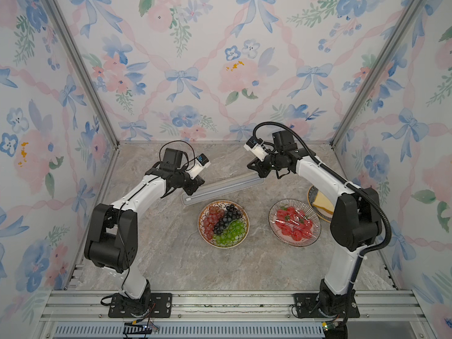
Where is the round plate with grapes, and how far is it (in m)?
(222, 221), 0.901 m
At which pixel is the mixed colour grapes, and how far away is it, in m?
(221, 221), 0.902 m
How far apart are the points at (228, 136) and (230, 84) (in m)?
0.307
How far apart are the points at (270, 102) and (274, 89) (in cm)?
6.6
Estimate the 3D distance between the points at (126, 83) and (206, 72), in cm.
35.3
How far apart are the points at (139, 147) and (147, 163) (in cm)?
12.6
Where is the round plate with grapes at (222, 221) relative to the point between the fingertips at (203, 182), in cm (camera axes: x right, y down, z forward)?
7.3, 15.2, -1.4
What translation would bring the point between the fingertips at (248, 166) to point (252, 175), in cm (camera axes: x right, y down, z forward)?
2.4, 4.0, 3.7
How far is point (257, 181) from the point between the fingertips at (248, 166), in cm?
9.5
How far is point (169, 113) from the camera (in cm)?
113.0
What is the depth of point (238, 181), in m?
0.964
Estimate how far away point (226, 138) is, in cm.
126.2
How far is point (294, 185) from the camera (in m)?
1.068
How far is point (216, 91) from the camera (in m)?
1.044
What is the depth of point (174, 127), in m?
1.196
